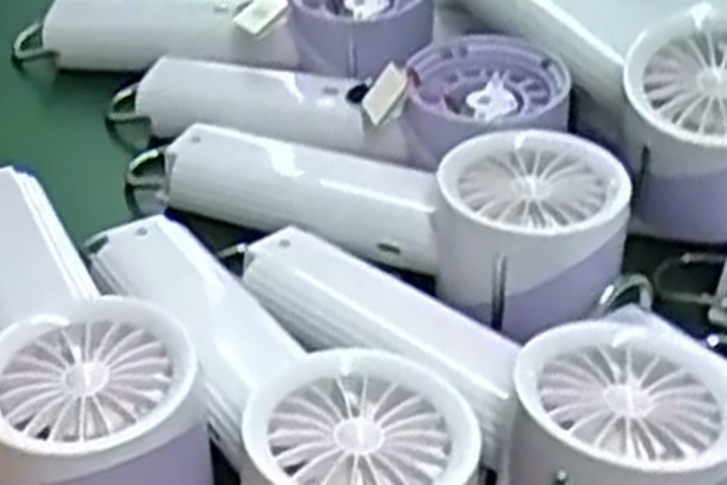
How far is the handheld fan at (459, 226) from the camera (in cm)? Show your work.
Edges: (190, 125), (611, 285)
Real size: about 16.9 cm
Size in pixels = sqrt((611 - 190)^2 + (285 - 125)^2) = 450 px
Focal length: about 1190 px
Distance = focal length * real size / size in pixels = 1190 * 16.9 / 450 = 44.7 cm
